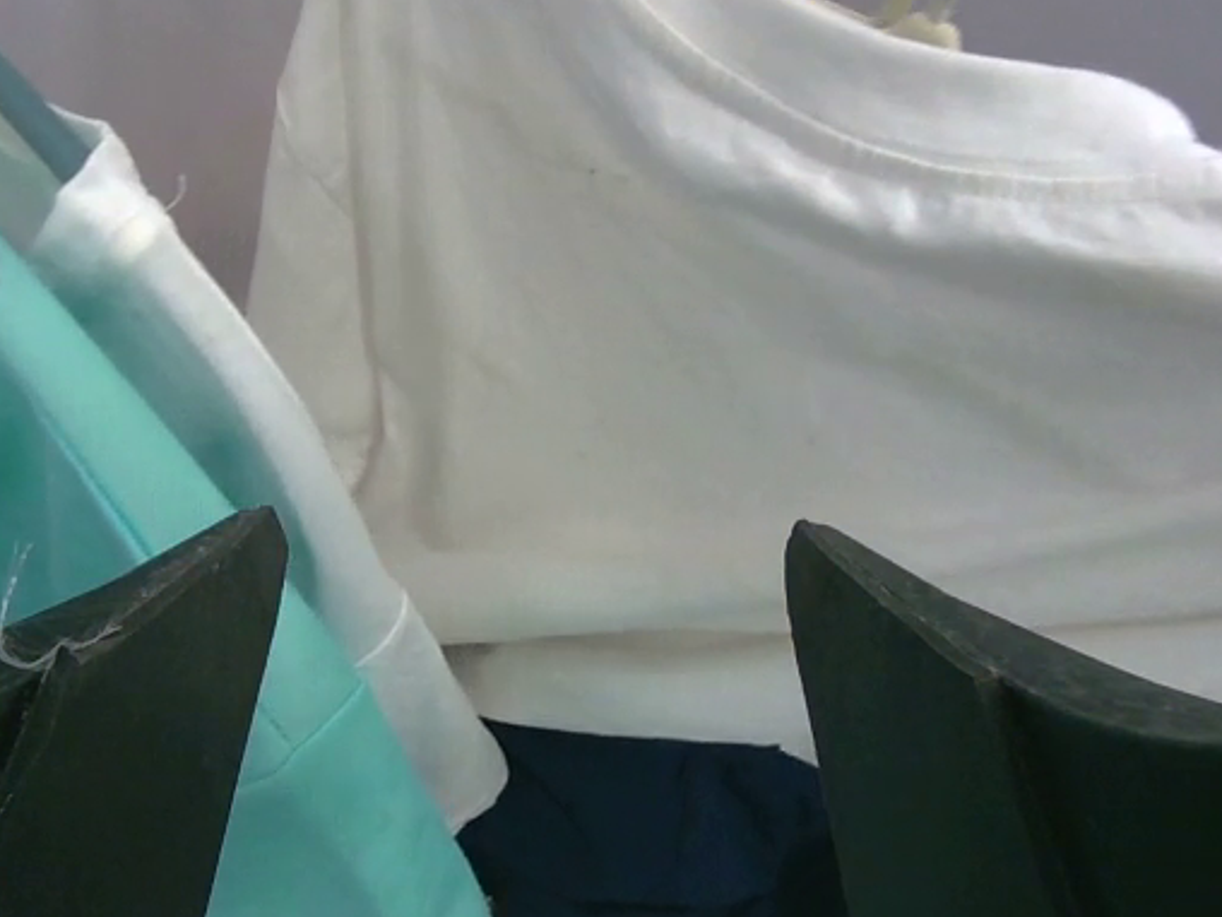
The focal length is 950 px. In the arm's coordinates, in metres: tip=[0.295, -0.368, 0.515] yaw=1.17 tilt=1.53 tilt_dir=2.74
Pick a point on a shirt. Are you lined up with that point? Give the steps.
Shirt: at (787, 326)
Where the gripper would land, going straight down: (441, 814)
Error right in the image: about 0.071 m
Error up in the image: about 0.091 m
Image right, in the arm's axes = (cos(yaw), sin(yaw)) = (cos(1.17), sin(1.17)) = (0.390, 0.921)
Image up, in the arm's axes = (-sin(yaw), cos(yaw)) = (-0.921, 0.390)
Move = error right * image right + error up * image up = 0.071 * (0.390, 0.921) + 0.091 * (-0.921, 0.390) = (-0.056, 0.101) m
New position = tip + move = (0.295, -0.368) + (-0.056, 0.101) = (0.239, -0.267) m
Length of the move = sqrt((-0.056)^2 + 0.101^2) = 0.115 m
Lined up (within 0.02 m)? 0.115 >= 0.02, so no
